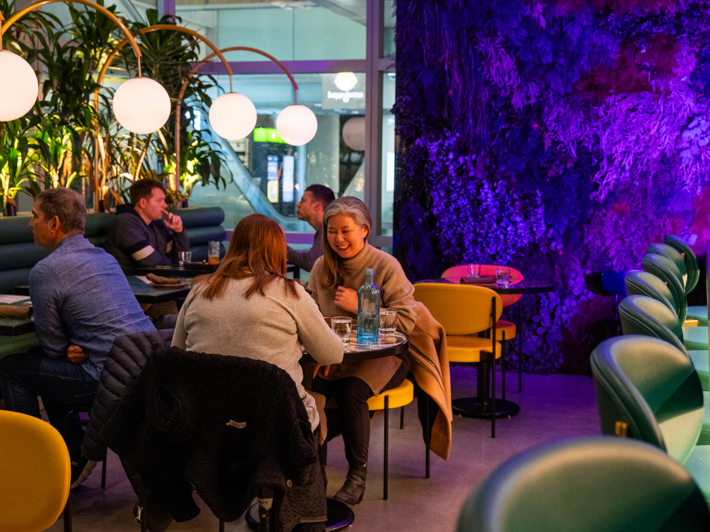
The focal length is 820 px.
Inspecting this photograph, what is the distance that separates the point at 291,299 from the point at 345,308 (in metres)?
0.87

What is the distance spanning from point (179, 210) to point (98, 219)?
1.42 m

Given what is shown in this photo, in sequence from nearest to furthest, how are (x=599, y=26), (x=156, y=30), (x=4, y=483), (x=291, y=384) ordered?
(x=4, y=483), (x=291, y=384), (x=599, y=26), (x=156, y=30)

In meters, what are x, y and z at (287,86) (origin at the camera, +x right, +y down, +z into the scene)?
(-0.72, -1.92, 8.73)

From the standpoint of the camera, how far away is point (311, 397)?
124 inches

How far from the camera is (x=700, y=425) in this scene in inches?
85.9

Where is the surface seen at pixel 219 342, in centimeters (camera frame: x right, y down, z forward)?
(-47, 27, 285)

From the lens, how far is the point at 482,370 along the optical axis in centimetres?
539

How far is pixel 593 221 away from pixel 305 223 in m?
3.39

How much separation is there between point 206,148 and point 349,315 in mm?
5494

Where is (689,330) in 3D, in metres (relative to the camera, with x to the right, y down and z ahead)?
(1.64, 0.31, 3.98)

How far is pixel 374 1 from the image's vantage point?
813cm

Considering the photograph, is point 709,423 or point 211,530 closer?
point 709,423

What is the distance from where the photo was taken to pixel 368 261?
3.91 m

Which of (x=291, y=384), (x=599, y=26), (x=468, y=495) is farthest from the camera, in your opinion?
(x=599, y=26)

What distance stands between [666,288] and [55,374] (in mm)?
2647

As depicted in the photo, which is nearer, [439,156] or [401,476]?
[401,476]

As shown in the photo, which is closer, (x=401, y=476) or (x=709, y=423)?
(x=709, y=423)

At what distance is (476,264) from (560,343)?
1042 millimetres

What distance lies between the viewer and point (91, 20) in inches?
280

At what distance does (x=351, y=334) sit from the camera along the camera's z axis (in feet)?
11.8

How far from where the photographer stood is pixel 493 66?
6.34 meters

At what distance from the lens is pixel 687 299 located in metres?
6.04
